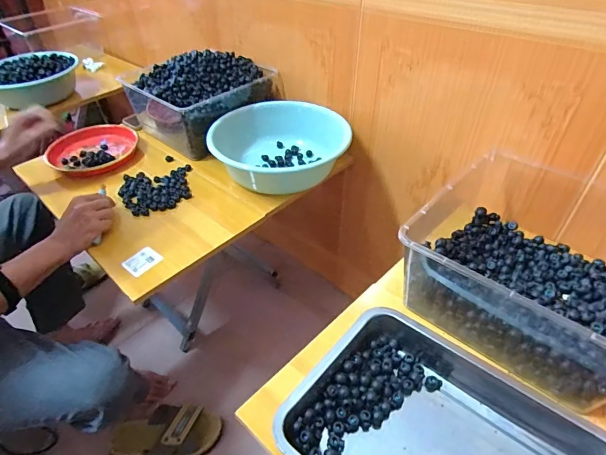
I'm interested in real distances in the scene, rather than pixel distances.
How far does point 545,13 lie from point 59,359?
92.4cm

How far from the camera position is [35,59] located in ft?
4.176

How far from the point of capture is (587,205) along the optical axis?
0.680 m

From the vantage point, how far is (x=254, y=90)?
1.035 meters

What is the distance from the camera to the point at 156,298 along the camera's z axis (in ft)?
3.966

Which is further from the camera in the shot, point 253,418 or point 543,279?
point 543,279

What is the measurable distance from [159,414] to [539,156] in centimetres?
95.4

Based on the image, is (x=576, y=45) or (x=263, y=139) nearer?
(x=576, y=45)

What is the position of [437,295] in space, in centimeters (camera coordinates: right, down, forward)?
(18.2, 9.4, 56.7)

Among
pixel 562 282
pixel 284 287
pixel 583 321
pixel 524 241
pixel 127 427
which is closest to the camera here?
pixel 583 321

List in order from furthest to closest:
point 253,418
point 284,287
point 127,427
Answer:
1. point 284,287
2. point 127,427
3. point 253,418

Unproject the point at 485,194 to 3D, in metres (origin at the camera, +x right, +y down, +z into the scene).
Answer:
(0.335, -0.061, 0.775)

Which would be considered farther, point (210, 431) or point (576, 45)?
point (210, 431)

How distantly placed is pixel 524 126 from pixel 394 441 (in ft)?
1.720

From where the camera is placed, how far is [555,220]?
72.5 cm

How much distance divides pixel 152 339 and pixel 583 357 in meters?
0.998

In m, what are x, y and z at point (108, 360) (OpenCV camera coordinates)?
(-0.333, 0.227, 0.648)

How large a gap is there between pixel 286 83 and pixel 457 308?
0.728 meters

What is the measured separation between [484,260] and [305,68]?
60.0 centimetres

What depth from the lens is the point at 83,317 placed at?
1.125 m

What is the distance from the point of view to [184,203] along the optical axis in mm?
820

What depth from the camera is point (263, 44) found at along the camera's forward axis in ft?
3.367

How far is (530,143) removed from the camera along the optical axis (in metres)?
0.688
